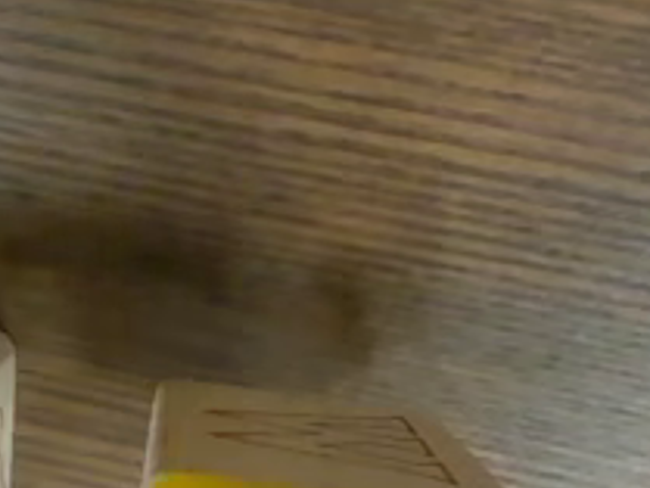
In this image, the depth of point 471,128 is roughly 113 mm.
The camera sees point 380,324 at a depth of 120 mm.
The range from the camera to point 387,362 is 122 mm.
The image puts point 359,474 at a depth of 83 mm.
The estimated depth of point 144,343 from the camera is 123 mm.
